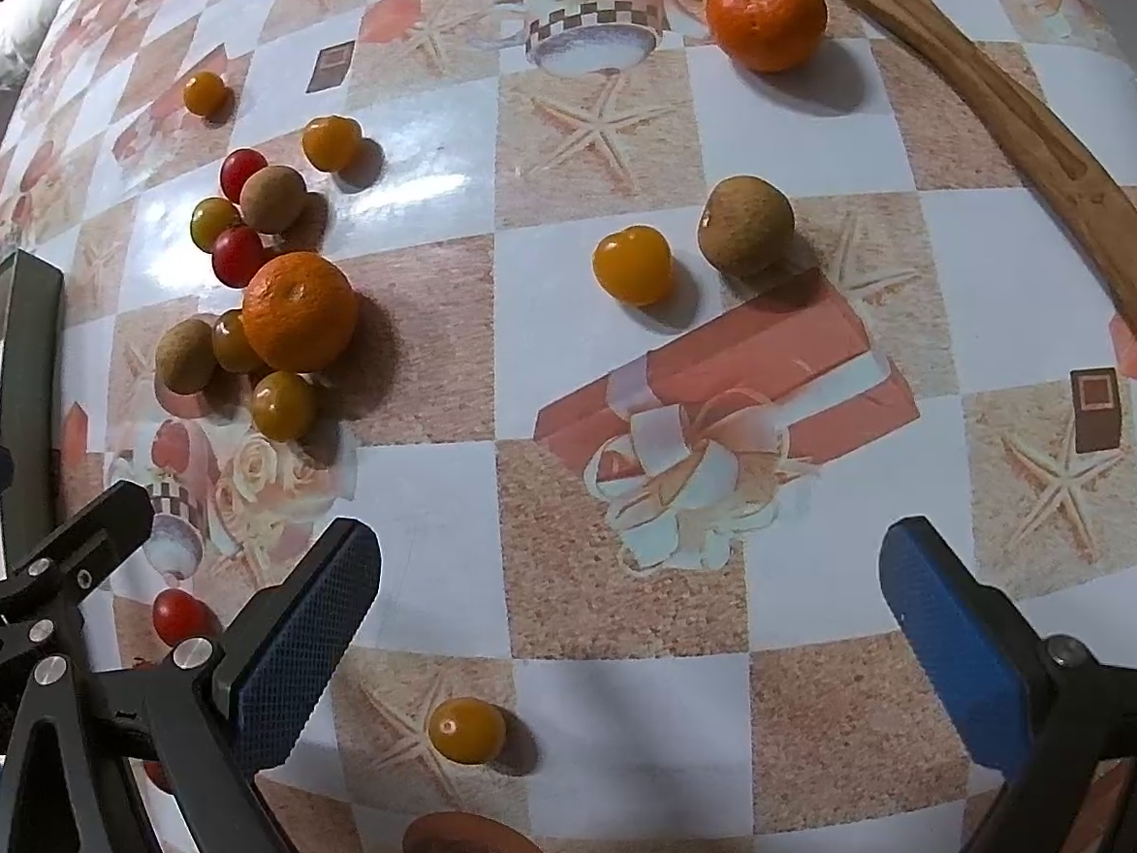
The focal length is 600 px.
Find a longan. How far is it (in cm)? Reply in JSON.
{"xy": [743, 224], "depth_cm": 14.9}
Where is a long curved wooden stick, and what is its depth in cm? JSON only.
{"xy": [980, 72], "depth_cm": 15.8}
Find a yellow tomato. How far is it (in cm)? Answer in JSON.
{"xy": [468, 731], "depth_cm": 13.3}
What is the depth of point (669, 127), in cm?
18.1
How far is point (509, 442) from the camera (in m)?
0.17
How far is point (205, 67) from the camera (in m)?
0.23
